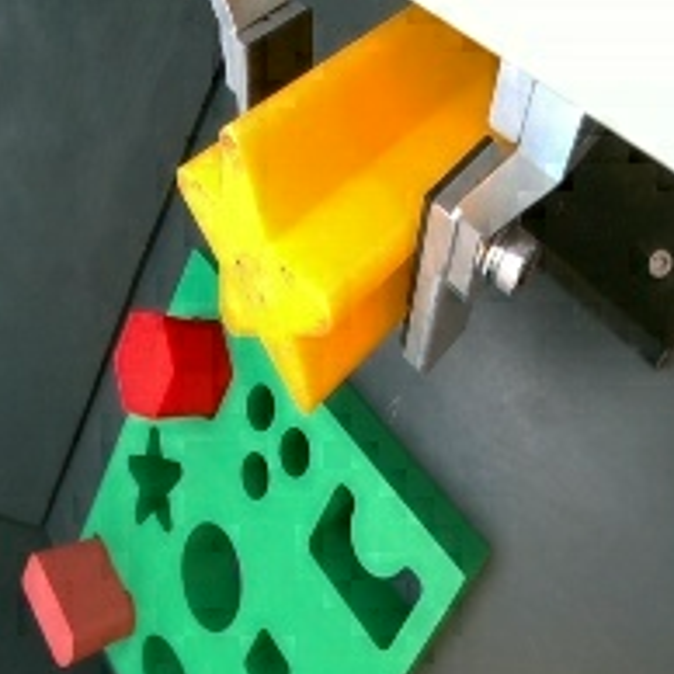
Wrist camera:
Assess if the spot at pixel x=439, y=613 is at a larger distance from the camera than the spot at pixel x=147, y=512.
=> Nope.
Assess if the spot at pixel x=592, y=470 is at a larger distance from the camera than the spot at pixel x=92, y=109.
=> Nope.
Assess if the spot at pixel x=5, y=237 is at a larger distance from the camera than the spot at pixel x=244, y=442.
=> Yep.
